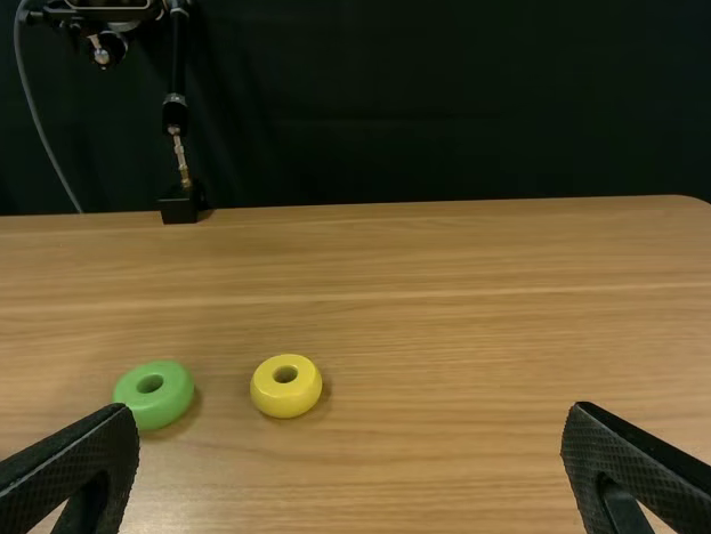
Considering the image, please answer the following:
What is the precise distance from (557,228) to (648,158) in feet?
1.004

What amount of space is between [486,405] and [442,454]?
2.10 inches

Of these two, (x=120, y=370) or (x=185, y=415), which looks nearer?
(x=185, y=415)

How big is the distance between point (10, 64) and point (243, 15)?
1.132 ft

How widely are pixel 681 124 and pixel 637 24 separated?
176mm

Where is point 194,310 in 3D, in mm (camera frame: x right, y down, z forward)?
(-151, 41, 412)

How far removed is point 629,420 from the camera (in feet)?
0.956

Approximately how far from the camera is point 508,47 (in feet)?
2.055

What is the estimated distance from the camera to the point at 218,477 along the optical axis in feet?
0.856

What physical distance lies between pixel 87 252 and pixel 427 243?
40.4 cm

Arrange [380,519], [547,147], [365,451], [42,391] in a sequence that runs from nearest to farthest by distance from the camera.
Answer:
[380,519] → [365,451] → [42,391] → [547,147]

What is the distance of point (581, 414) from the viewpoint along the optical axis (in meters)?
0.088

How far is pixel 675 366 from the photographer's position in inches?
13.08

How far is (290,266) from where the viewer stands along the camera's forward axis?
1.569ft

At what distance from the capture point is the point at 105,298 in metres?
0.433

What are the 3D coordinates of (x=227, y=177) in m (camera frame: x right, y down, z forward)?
(-0.212, -0.148, 0.729)

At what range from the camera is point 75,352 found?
363 millimetres

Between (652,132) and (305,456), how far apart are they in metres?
0.720

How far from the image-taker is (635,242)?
1.657 ft

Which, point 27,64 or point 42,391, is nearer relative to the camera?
point 42,391

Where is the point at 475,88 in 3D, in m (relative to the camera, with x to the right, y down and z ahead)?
(0.177, -0.264, 0.655)

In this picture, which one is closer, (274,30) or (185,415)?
(185,415)

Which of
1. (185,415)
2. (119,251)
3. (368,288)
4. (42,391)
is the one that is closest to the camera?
(185,415)
